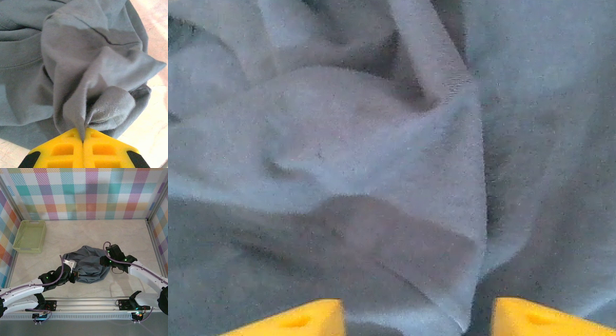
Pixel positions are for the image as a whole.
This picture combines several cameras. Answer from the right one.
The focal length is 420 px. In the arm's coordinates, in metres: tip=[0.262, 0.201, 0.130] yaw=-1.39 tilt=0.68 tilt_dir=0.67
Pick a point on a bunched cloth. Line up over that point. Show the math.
Bunched cloth: pixel (396, 100)
Spot straight below the gripper: (491, 272)
Error right in the picture ≈ -0.027 m
Error up in the picture ≈ 0.068 m
Picture right, in the arm's axes = (cos(yaw), sin(yaw)) = (cos(-1.39), sin(-1.39)) = (0.180, -0.984)
Picture up, in the arm's axes = (-sin(yaw), cos(yaw)) = (0.984, 0.180)
Move = error right × picture right + error up × picture up = -0.027 × (0.180, -0.984) + 0.068 × (0.984, 0.180) = (0.062, 0.039) m
New position = tip + move = (0.262, 0.201) + (0.062, 0.039) = (0.324, 0.240) m
Distance to move = √(0.062² + 0.039²) = 0.073 m
Already lined up (within 0.02 m)? 0.073 ≥ 0.02, so no
